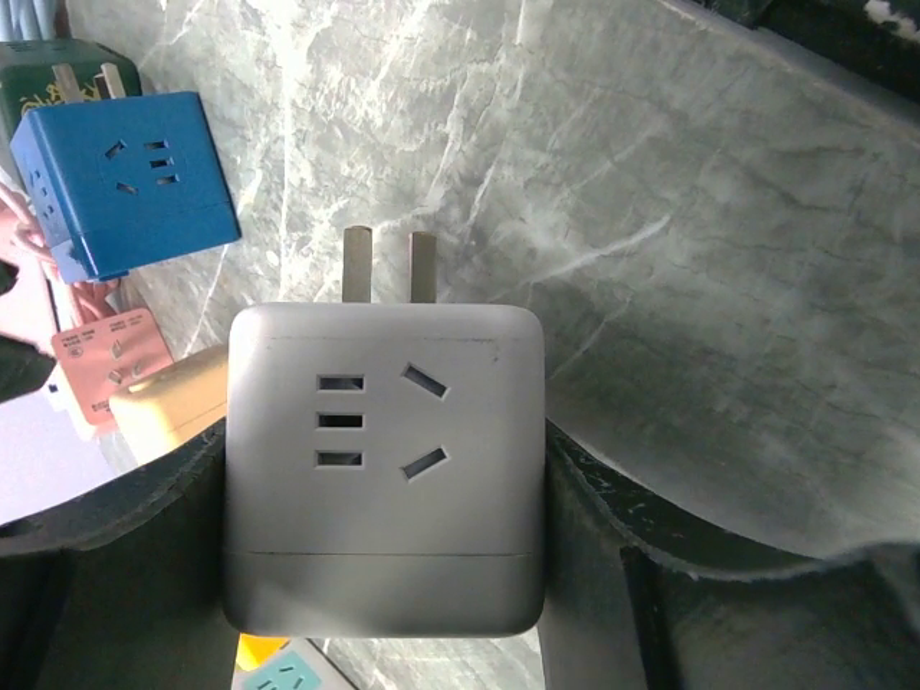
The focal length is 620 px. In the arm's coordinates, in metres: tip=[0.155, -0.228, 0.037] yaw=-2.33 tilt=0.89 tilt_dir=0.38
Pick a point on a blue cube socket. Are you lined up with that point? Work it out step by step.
Blue cube socket: pixel (114, 157)
Where the gripper would land, going straight down: (487, 374)
Gap right in the picture ≈ -0.147 m
Gap up in the picture ≈ 0.034 m
Picture right, in the arm's axes = (cos(yaw), sin(yaw)) = (cos(-2.33), sin(-2.33)) = (-0.688, -0.725)
Picture up, in the arm's axes = (-sin(yaw), cos(yaw)) = (0.725, -0.688)
Move = gap right × picture right + gap up × picture up = -0.147 × (-0.688, -0.725) + 0.034 × (0.725, -0.688) = (0.126, 0.083) m
Target = tip + move = (0.155, -0.228) + (0.126, 0.083) = (0.281, -0.145) m
Distance to move = √(0.126² + 0.083²) = 0.151 m
Lined up (within 0.02 m)? 0.151 ≥ 0.02, so no
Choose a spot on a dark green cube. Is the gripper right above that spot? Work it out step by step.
Dark green cube: pixel (7, 68)
Where the gripper would land, going straight down: (487, 374)
Gap right in the picture ≈ -0.218 m
Gap up in the picture ≈ 0.057 m
Picture right, in the arm's axes = (cos(yaw), sin(yaw)) = (cos(-2.33), sin(-2.33)) = (-0.688, -0.725)
Picture up, in the arm's axes = (-sin(yaw), cos(yaw)) = (0.725, -0.688)
Move = gap right × picture right + gap up × picture up = -0.218 × (-0.688, -0.725) + 0.057 × (0.725, -0.688) = (0.191, 0.119) m
Target = tip + move = (0.155, -0.228) + (0.191, 0.119) = (0.346, -0.109) m
Distance to move = √(0.191² + 0.119²) = 0.225 m
Lined up (within 0.02 m)? 0.225 ≥ 0.02, so no
